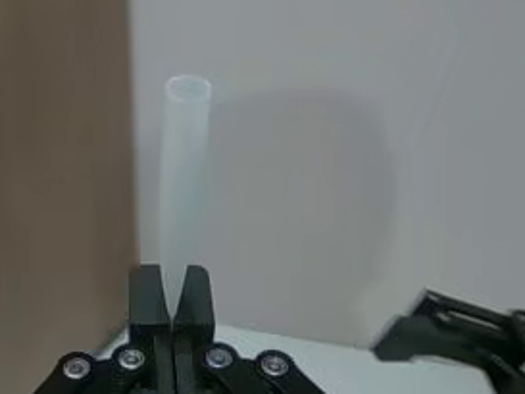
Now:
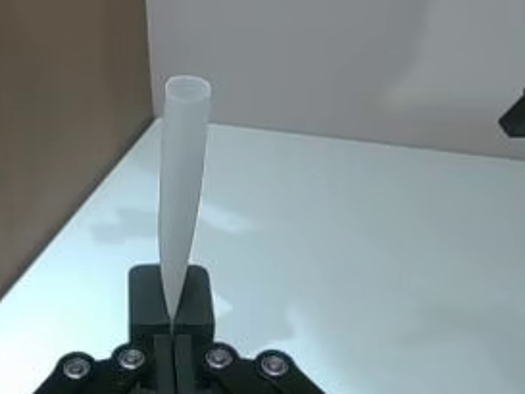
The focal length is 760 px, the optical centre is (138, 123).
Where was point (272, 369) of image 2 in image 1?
on the gripper
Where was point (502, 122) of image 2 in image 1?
[377, 348]
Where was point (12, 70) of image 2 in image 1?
[6, 267]
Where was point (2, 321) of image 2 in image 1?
out of view
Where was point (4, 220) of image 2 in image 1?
out of view
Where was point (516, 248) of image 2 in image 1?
out of view
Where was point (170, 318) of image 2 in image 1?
on the gripper
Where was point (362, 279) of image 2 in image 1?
out of view
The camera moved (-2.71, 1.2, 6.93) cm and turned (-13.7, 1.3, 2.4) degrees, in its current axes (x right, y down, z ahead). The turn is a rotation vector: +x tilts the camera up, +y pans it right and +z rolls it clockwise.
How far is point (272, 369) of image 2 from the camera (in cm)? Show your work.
Same point in image 1: it moves with the camera, so can't triangulate
Estimated depth: about 14.5 cm
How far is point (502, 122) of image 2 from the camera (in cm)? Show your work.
Same point in image 1: (377, 348)
Lens distortion: small
Without the rotation = (377, 348) rotated by (13.7, -1.3, -2.4) degrees = (354, 150)
Disparity in x = 354 - 502 = -148 px
Pixels from centre = 354 - 138 = 216 px
Depth = (focal length * move right - pixels from centre * move ahead) / disparity = (760 * (-2.71) - 216 * 6.93) / (-148) = (-2059.6 - 1496.88) / (-148) = -3556.48 / (-148) = 24.0 cm
